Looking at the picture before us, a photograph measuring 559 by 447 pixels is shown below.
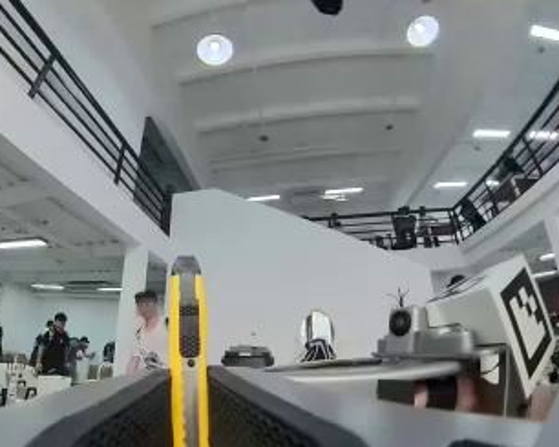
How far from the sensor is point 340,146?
7.138m

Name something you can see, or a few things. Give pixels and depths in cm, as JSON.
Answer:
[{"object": "yellow utility knife", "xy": [189, 382], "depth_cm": 9.6}]

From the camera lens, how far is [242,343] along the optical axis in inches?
138.19

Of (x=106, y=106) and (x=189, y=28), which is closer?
(x=106, y=106)

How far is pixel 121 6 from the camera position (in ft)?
10.137

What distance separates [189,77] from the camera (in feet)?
15.739

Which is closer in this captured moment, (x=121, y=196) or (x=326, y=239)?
(x=121, y=196)

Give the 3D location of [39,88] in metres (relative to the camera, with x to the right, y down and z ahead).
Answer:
(-1.986, -1.271, 1.680)

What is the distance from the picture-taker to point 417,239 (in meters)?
6.385

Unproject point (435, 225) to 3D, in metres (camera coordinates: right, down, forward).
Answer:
(3.662, 0.011, 6.491)

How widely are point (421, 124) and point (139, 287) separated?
7089mm

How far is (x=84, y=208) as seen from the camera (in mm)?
2306

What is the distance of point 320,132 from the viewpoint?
6.631 m

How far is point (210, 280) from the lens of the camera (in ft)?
12.842

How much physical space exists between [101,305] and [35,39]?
483.6 centimetres

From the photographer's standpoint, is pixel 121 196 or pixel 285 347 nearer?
pixel 121 196

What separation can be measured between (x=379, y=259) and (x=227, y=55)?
148.48 inches

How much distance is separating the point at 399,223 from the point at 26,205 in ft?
22.936
